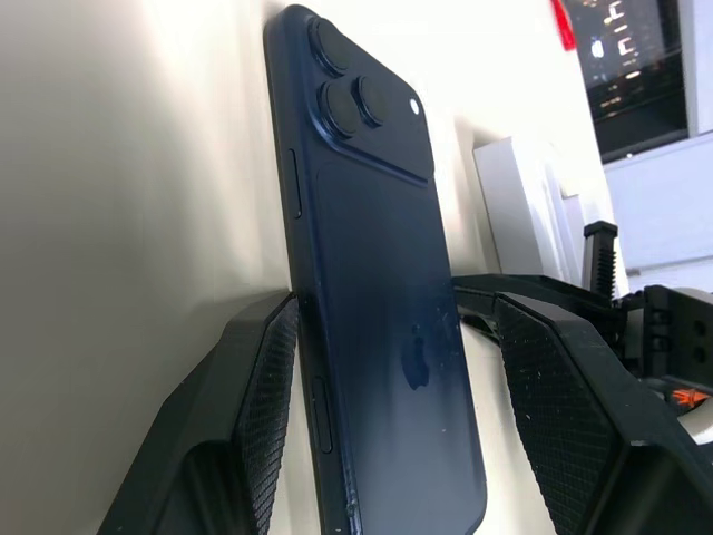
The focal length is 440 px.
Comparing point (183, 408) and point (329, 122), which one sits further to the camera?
point (329, 122)

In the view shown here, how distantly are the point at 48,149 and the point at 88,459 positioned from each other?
0.171 feet

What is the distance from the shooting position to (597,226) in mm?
211

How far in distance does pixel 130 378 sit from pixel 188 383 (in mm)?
15

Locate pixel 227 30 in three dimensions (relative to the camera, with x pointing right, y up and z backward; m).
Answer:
(-0.033, 0.061, -0.111)

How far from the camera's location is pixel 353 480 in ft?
0.325

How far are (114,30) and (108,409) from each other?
0.240 feet

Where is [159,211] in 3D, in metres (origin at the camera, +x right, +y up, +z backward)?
(-0.039, 0.012, -0.087)

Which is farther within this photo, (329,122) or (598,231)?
(598,231)

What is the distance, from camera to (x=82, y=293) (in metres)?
0.074

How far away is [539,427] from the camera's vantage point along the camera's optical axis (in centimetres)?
8.0

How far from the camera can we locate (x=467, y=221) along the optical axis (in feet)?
0.717

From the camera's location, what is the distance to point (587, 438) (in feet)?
0.209

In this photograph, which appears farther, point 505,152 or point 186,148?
point 505,152

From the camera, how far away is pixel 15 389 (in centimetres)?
6.5

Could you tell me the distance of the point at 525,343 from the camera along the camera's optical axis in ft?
0.285

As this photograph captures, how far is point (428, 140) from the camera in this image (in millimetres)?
170

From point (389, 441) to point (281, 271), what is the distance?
52 millimetres

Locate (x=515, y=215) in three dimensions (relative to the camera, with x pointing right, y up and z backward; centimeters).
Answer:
(8.5, 2.9, -23.3)

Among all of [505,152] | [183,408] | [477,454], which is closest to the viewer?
[183,408]

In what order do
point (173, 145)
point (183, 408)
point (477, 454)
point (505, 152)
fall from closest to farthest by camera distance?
point (183, 408) < point (173, 145) < point (477, 454) < point (505, 152)

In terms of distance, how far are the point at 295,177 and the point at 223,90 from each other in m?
0.028

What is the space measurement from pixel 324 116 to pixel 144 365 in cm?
7.5
